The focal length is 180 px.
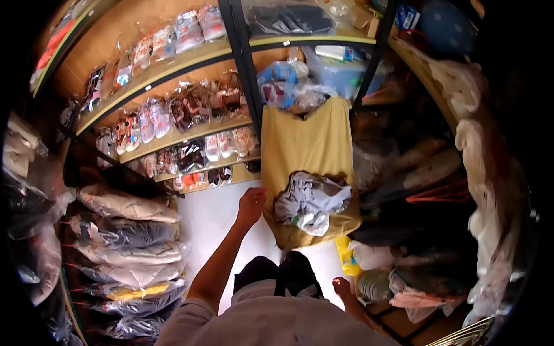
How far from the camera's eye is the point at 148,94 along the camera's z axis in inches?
30.38

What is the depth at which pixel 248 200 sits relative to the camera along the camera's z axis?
483mm

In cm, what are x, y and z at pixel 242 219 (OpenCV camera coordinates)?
(-8.3, 11.2, 45.2)

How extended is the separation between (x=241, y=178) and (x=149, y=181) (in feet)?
2.568

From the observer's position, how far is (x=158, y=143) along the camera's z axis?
759 millimetres

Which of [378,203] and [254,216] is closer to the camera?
[254,216]

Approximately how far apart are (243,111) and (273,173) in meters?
0.371

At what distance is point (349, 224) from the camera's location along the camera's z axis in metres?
0.911

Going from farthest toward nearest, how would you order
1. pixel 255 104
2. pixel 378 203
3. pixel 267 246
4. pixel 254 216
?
pixel 267 246 → pixel 378 203 → pixel 255 104 → pixel 254 216

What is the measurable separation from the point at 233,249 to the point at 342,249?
110.7 cm

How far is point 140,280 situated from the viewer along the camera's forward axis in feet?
2.035

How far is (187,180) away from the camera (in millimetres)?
1472

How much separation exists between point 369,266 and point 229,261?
3.518 ft

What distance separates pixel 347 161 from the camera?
936 mm

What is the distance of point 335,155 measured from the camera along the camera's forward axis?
0.924 metres

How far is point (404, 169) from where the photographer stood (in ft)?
2.445

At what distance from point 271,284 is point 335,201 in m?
0.622

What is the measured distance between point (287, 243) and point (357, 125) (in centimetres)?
84.2

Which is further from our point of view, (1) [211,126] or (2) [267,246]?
(2) [267,246]

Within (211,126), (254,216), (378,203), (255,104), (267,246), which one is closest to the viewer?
(254,216)

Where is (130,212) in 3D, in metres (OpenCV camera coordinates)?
(-0.802, 0.203, 0.734)

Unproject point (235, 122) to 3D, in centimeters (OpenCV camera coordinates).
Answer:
(-16.8, -23.8, 73.7)
